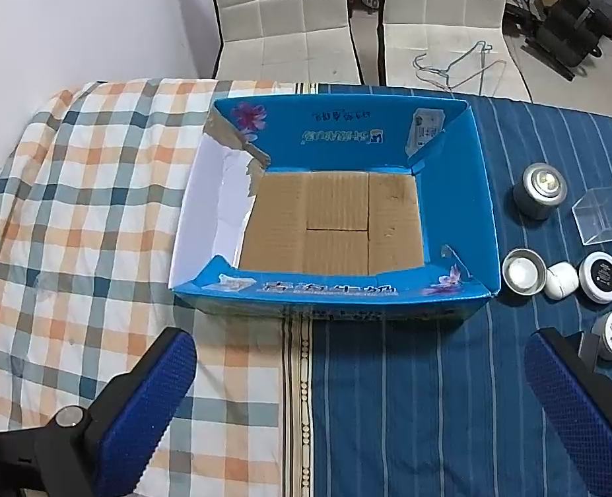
Query: Find the distance between the spot at (490, 381) and the camera.
(A) 86.7 cm (B) 42.6 cm (C) 176.4 cm
Result: B
Query: whats closer to the camera the spot at (295, 204) or the spot at (455, 408)
(A) the spot at (455, 408) (B) the spot at (295, 204)
Result: A
Query: At what distance from the camera does the spot at (55, 252) appear?
(A) 51.7 cm (B) 24.2 cm
Result: A
